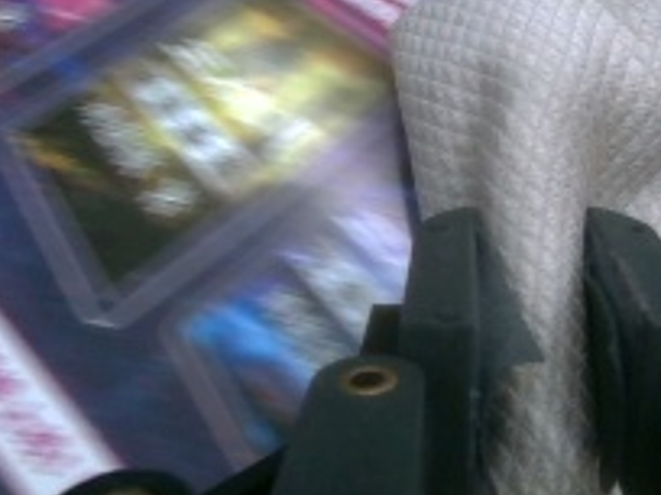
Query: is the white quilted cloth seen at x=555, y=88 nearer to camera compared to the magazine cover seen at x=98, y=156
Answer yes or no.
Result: Yes.
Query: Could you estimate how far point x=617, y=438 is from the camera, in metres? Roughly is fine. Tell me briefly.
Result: Along the camera's viewing axis, point x=617, y=438 is 0.07 m out.
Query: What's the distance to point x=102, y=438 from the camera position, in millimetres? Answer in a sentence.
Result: Seen from the camera, point x=102, y=438 lies at a depth of 106 mm.
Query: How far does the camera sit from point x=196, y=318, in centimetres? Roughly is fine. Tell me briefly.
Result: Point x=196, y=318 appears at a camera distance of 11 cm.
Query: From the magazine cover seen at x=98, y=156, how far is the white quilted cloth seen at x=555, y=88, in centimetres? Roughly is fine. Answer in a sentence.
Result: A string stretched from the magazine cover seen at x=98, y=156 to the white quilted cloth seen at x=555, y=88 would measure 8 cm.
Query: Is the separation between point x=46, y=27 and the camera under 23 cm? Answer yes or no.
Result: Yes.
